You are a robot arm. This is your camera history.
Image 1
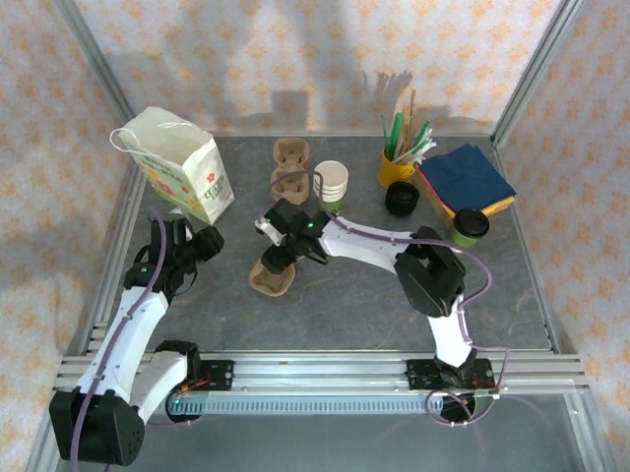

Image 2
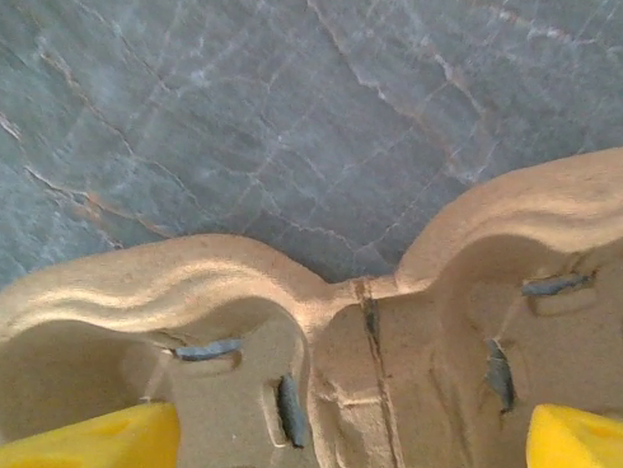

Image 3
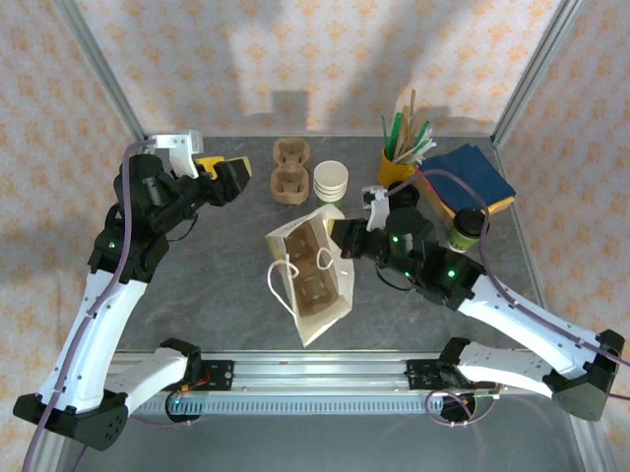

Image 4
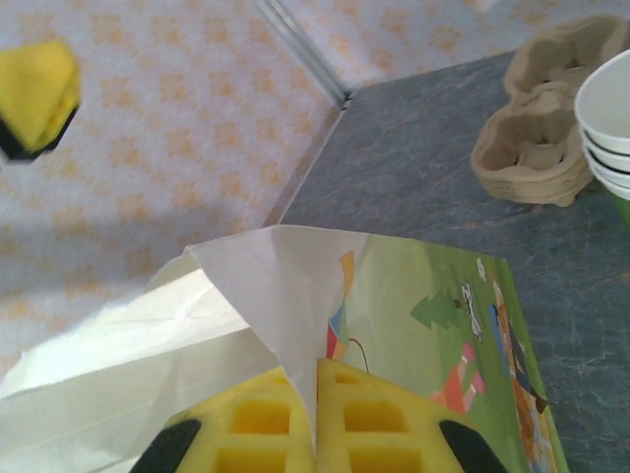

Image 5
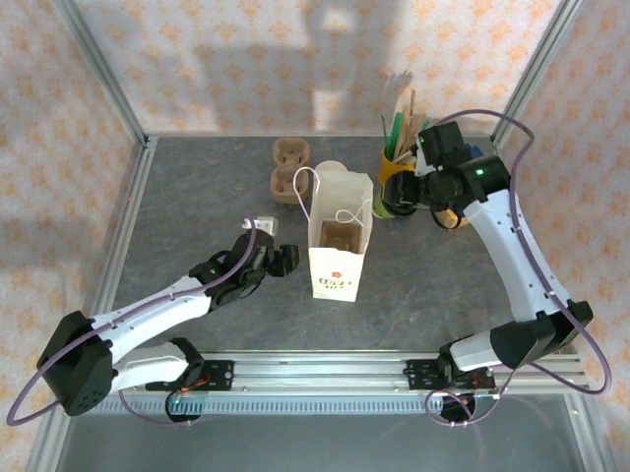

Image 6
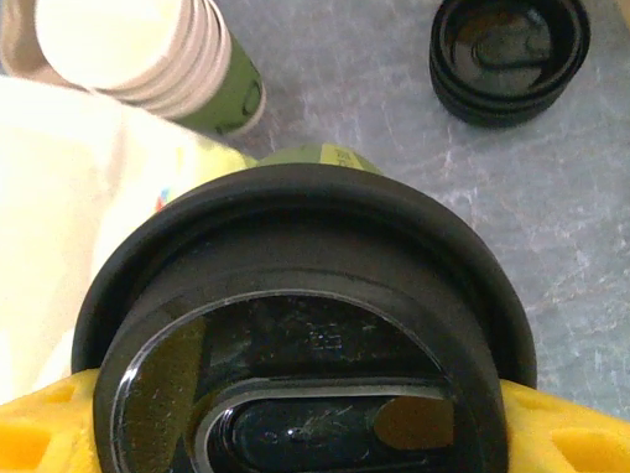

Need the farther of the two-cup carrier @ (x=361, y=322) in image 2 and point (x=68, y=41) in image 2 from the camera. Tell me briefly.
That's point (x=68, y=41) in image 2.

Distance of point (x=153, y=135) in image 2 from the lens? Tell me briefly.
About 0.170 meters from the camera.

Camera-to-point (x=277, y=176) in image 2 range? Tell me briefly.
Roughly 0.162 meters from the viewpoint.

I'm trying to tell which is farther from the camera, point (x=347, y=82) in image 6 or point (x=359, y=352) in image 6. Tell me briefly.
Point (x=347, y=82) in image 6 is deeper.

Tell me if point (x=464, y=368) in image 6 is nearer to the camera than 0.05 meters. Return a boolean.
False

